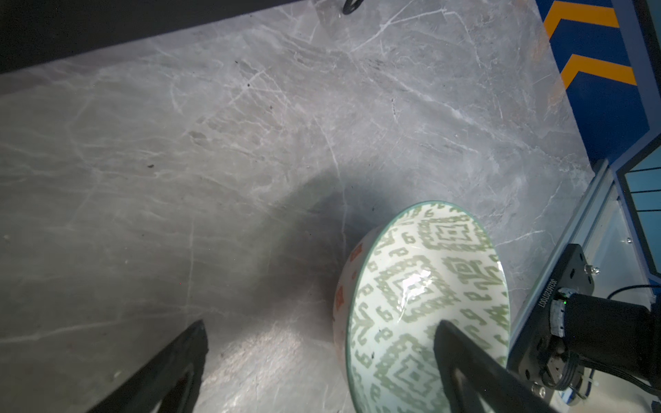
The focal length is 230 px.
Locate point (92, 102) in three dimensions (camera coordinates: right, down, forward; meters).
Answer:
(-0.109, -0.044, 0.109)

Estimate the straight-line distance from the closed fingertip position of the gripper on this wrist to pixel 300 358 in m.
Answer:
0.064

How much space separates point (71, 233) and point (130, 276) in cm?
2.9

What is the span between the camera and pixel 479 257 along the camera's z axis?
0.489 ft

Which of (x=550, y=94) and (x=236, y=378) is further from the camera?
(x=550, y=94)

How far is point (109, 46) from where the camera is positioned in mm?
114

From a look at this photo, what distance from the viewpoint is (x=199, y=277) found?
12.3 centimetres

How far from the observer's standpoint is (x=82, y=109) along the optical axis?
0.108m

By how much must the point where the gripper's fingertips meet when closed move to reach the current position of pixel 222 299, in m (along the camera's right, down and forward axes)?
(-0.053, -0.001, 0.033)

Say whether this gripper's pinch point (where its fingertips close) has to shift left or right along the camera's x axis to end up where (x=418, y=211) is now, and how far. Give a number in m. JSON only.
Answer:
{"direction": "right", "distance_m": 0.053}

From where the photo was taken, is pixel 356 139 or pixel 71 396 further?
pixel 356 139

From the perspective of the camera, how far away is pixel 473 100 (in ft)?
0.802

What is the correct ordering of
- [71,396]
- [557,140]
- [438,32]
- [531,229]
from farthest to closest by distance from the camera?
[557,140] → [531,229] → [438,32] → [71,396]

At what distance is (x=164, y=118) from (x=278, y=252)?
0.301 ft

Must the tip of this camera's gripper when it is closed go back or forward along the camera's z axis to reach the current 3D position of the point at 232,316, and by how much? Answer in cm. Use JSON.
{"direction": "forward", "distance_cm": 3.4}

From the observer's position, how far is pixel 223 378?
124 mm

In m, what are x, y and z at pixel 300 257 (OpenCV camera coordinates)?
(-0.014, 0.033, 0.148)

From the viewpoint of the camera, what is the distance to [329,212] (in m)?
0.159

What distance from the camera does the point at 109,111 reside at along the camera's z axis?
112mm

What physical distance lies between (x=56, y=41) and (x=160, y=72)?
0.131ft

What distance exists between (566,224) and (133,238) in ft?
1.549

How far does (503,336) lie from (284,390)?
13.7 centimetres

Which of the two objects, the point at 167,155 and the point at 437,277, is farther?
the point at 437,277

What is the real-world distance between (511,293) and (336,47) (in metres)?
0.284

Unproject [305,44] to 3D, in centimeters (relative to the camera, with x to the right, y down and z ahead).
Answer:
(-1.1, -10.3, 16.2)

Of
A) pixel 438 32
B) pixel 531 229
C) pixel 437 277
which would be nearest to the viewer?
pixel 437 277

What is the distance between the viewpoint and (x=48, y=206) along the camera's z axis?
0.329 ft
